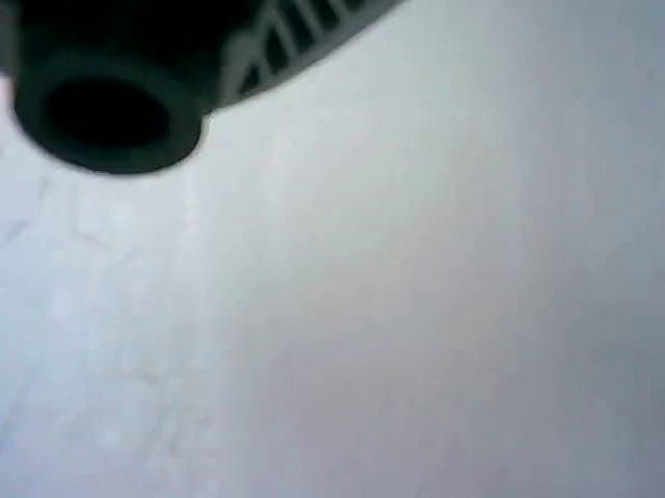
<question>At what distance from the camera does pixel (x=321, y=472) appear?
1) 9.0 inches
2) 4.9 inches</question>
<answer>1)</answer>
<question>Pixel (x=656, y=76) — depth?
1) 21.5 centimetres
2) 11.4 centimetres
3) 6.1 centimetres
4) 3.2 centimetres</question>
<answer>1)</answer>
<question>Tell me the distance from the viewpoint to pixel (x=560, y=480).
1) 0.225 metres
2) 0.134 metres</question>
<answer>1)</answer>
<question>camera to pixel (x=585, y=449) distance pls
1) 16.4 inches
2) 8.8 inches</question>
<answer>2)</answer>
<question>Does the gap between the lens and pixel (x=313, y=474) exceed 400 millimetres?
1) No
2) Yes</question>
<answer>1)</answer>
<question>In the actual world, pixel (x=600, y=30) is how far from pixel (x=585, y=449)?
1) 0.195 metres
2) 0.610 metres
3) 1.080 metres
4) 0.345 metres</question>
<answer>1)</answer>
